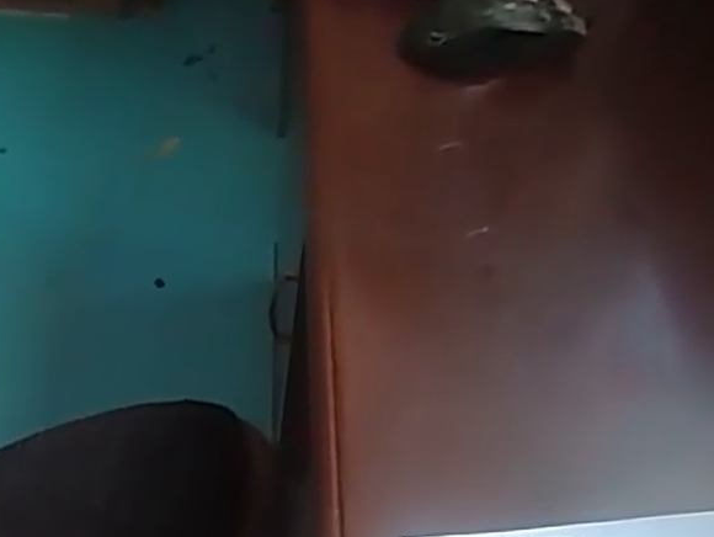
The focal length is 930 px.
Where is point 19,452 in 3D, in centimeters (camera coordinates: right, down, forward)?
(-19.2, 10.5, 52.3)

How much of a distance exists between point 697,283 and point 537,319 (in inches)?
3.64

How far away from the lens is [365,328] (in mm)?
441

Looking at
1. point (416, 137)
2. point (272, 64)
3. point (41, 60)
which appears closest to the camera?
point (416, 137)

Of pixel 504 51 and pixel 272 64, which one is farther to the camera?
pixel 272 64

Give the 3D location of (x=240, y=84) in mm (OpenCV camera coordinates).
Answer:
(-181, -285, 1447)

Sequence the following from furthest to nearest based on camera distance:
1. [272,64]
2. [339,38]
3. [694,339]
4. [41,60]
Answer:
[41,60]
[272,64]
[339,38]
[694,339]

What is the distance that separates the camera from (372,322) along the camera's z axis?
1.457 feet

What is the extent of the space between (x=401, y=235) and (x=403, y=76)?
139mm

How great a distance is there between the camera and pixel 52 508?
480mm

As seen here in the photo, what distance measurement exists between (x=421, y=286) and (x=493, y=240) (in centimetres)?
5.3

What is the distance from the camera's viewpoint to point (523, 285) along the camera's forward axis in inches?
18.54

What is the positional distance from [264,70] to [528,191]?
959 millimetres

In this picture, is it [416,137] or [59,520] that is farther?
[416,137]

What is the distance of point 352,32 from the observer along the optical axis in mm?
604

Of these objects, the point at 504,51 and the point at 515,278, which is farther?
the point at 504,51

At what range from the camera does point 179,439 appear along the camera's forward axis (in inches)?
21.09

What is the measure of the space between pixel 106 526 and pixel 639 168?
1.137ft

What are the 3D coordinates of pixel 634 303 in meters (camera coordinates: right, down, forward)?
(0.138, 0.018, 0.465)

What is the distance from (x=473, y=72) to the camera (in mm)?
570

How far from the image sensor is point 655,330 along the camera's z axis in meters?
0.458

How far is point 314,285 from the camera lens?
1.459 ft

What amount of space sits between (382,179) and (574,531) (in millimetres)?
208
